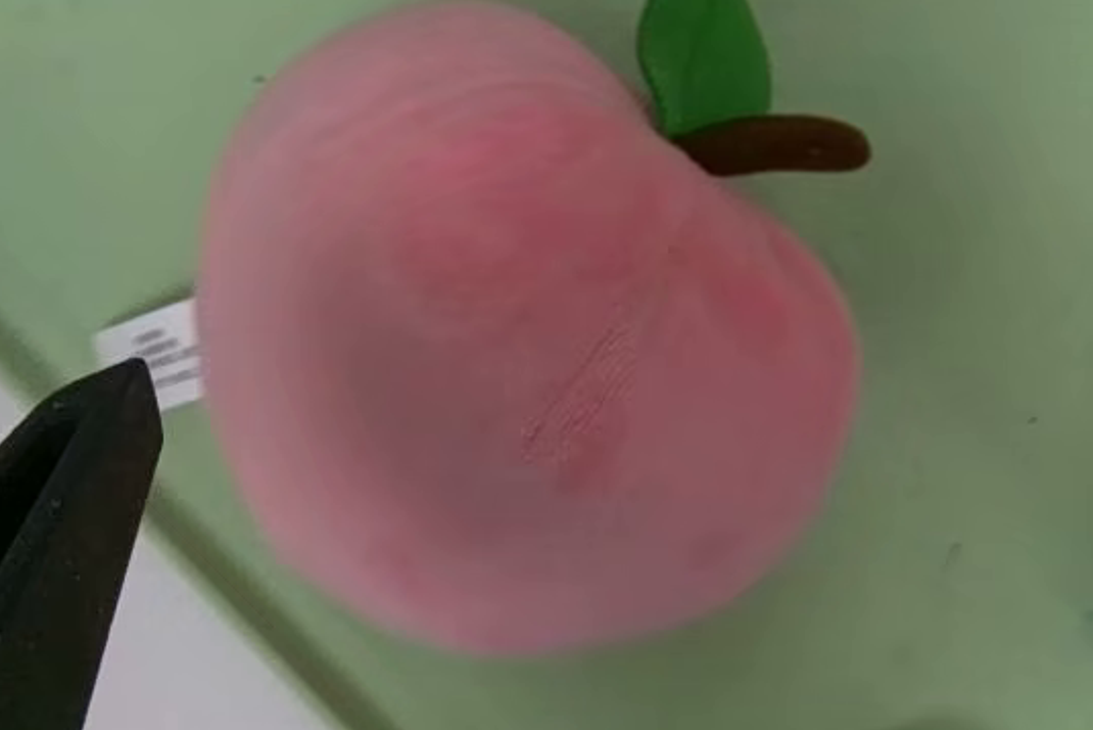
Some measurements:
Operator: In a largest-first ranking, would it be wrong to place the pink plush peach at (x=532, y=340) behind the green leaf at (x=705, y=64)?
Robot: Yes
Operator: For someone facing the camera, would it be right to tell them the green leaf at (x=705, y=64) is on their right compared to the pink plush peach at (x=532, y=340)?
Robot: No
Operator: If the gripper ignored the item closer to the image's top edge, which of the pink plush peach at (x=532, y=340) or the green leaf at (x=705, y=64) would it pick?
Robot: The pink plush peach
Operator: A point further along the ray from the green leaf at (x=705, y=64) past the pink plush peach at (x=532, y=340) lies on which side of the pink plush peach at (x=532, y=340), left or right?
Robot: Left
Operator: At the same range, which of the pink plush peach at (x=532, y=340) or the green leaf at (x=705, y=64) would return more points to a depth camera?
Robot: The pink plush peach
